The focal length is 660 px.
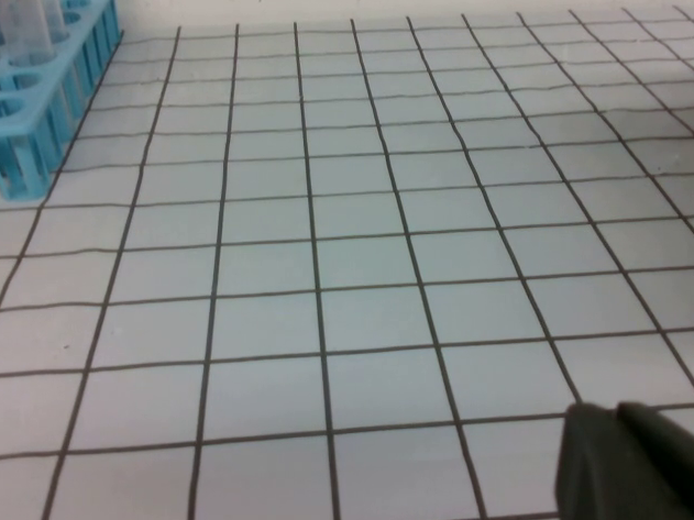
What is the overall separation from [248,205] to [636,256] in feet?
0.686

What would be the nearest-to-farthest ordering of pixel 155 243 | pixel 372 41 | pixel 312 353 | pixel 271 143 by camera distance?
1. pixel 312 353
2. pixel 155 243
3. pixel 271 143
4. pixel 372 41

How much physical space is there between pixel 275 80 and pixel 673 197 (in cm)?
28.2

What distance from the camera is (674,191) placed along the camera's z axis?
1.294 feet

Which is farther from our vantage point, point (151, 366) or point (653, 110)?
point (653, 110)

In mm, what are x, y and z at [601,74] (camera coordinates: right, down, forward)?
(193, -142, 515)

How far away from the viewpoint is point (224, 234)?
1.165 feet

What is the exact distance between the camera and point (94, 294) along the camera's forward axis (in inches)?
12.47

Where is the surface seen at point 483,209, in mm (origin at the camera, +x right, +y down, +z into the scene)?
(77, -29, 377)

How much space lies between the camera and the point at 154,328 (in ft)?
0.985

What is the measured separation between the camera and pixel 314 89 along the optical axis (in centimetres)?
48.9

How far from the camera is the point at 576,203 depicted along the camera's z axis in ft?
1.256

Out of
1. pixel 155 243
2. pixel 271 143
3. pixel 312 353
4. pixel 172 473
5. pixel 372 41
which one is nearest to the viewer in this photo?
pixel 172 473

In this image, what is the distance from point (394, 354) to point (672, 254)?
16.5 centimetres

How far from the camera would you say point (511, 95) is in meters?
0.488

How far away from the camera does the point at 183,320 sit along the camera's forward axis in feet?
0.999

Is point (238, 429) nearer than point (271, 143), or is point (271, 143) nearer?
point (238, 429)

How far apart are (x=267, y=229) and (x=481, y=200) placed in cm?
12.4

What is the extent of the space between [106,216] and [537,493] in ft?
0.849

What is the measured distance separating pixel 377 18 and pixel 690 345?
41.2cm

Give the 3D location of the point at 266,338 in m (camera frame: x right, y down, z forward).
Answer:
(-0.036, 0.035, 0.297)

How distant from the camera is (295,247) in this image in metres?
0.347

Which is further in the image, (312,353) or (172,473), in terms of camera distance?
(312,353)
